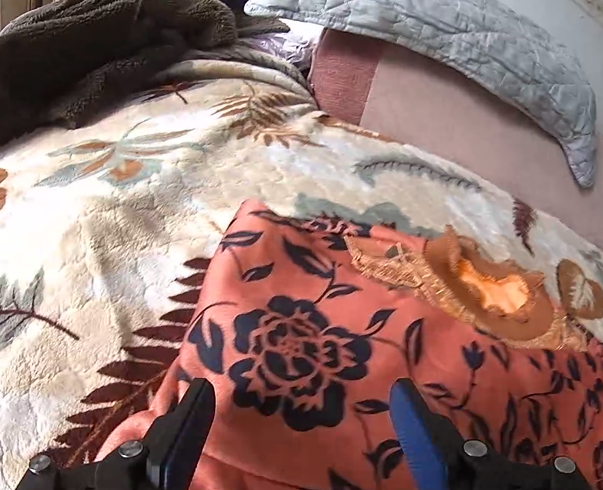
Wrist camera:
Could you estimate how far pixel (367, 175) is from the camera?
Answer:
I'd estimate 357 mm.
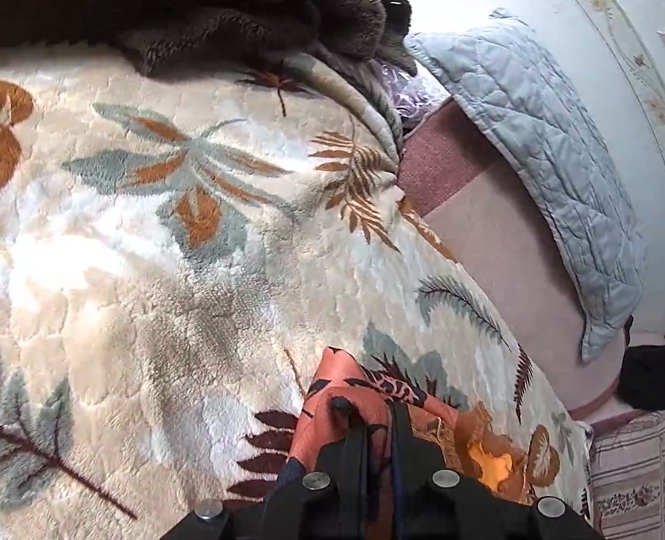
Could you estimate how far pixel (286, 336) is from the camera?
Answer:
I'd estimate 204 mm.
